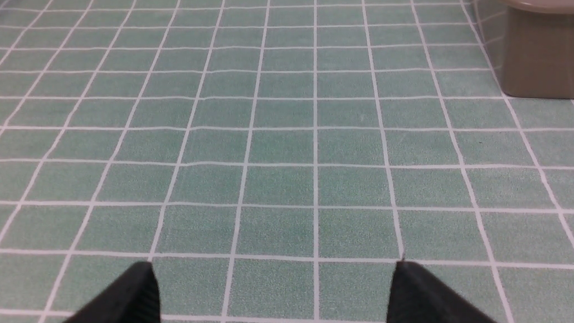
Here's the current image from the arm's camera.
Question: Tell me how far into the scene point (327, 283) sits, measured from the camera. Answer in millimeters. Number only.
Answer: 284

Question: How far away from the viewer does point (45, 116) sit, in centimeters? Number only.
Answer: 39.9

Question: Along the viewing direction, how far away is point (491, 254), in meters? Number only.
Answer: 0.298

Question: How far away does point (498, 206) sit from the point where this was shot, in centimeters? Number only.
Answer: 32.5

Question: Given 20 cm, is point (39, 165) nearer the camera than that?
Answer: no

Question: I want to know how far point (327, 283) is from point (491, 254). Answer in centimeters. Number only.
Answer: 9.7

